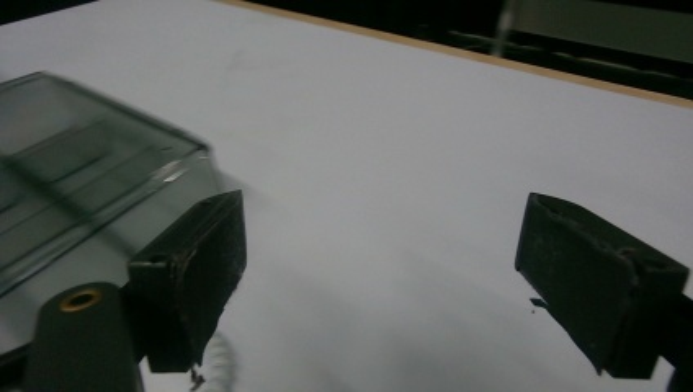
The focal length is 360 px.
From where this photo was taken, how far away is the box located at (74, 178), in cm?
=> 24.6
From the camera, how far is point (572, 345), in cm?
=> 16.5
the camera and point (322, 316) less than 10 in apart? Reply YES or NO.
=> YES.
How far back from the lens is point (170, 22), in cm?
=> 48.9
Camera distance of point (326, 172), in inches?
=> 10.0
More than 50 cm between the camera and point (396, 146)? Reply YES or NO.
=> NO.
